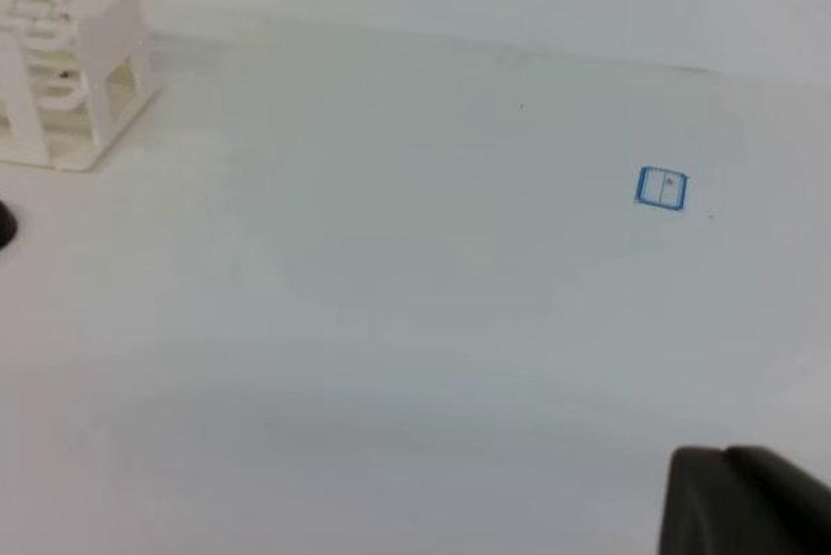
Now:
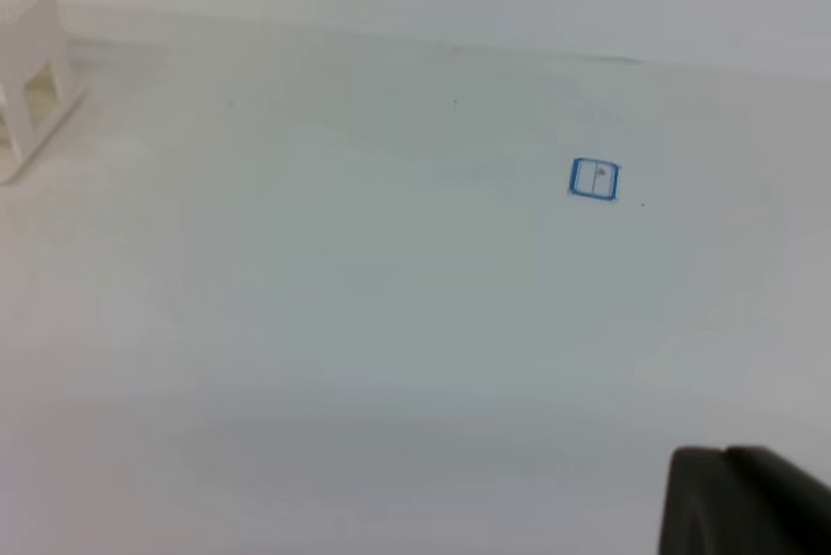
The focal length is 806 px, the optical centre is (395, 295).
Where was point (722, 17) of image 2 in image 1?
[802, 29]
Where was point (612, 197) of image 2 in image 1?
[679, 207]
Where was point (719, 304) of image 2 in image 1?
[787, 321]
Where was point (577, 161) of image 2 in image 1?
[645, 170]
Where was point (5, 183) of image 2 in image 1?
[85, 170]
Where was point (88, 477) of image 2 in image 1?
[153, 457]
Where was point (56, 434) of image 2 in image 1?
[124, 414]
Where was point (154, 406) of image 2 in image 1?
[218, 393]
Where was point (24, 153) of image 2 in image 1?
[103, 143]
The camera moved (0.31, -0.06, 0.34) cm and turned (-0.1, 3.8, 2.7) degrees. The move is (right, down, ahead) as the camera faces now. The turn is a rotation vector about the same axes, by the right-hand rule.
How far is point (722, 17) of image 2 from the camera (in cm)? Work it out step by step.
Same point in image 1: (802, 29)
Lens distortion: small
Without the rotation = (802, 29) rotated by (0.1, -3.8, -2.7) degrees = (725, 18)
Parallax in x = 725 − 722 = 3 px, too small to triangulate
Depth by eye ≈ 55.3 cm
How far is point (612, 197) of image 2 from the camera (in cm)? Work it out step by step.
Same point in image 1: (679, 207)
Lens distortion: small
Without the rotation = (679, 207) rotated by (0.1, -3.8, -2.7) degrees = (616, 196)
Parallax in x = 616 − 612 = 4 px, too small to triangulate
Depth by eye ≈ 44.5 cm
